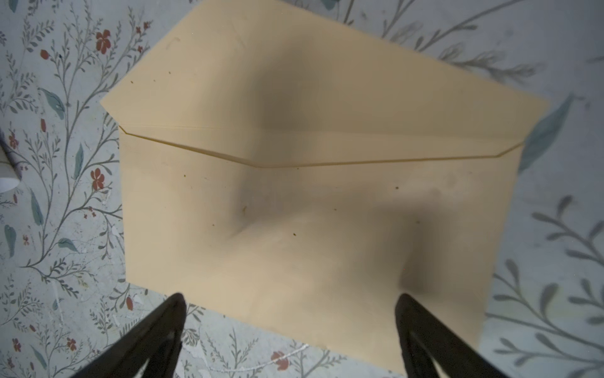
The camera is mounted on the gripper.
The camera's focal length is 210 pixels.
Estimate the straight-line distance from the gripper tips to the tan envelope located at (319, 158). Measure in inches.
2.6 inches
